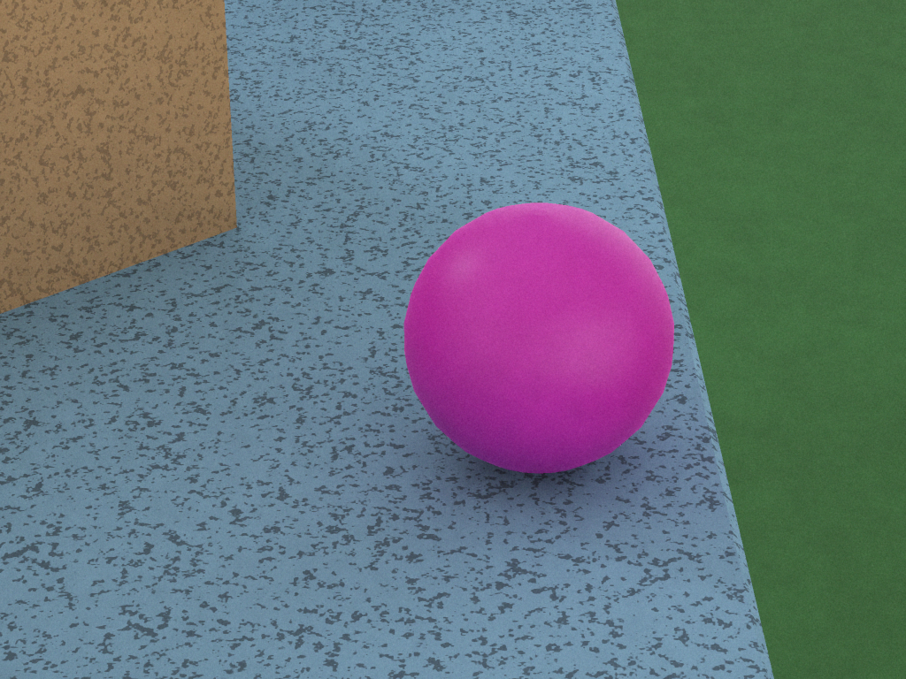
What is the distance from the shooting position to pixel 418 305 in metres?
0.458

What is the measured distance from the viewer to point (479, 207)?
60.8 cm

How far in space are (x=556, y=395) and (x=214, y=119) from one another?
0.565ft

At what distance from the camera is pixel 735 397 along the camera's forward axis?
247.1cm

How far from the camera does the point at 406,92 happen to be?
0.691 m

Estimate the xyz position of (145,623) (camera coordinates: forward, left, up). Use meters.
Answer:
(0.425, 0.058, -0.054)

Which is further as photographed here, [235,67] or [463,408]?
[235,67]

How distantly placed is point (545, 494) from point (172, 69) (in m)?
0.166

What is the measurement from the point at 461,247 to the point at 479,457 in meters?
0.044

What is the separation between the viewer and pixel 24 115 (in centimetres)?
53.6

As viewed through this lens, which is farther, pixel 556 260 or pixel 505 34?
pixel 505 34

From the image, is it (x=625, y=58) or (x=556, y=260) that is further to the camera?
(x=625, y=58)

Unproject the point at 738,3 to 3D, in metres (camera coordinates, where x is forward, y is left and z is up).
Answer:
(3.754, -0.479, 0.564)

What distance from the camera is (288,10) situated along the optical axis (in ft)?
2.516

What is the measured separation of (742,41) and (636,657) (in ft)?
10.627

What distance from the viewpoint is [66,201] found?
0.553m

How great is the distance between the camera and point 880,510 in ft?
7.373

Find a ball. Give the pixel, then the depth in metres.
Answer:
(539, 338), 0.441 metres
